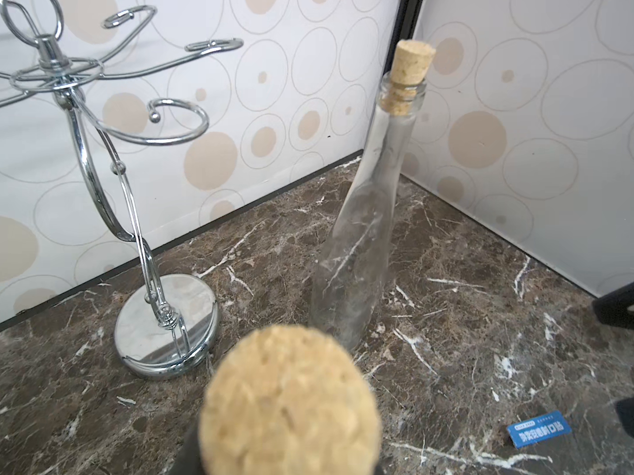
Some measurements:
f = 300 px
Input: Let me know the depth of point 474,81. In m, please. Return JSON.
Output: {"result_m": 0.584}
Input: Let me know the depth of point 288,7. In m, please. Return JSON.
Output: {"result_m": 0.443}
Input: Let me know the depth of point 434,41. In m, please. Return JSON.
Output: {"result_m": 0.603}
Input: Let me know the depth of point 385,123. In m, please. Return JSON.
Output: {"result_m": 0.208}
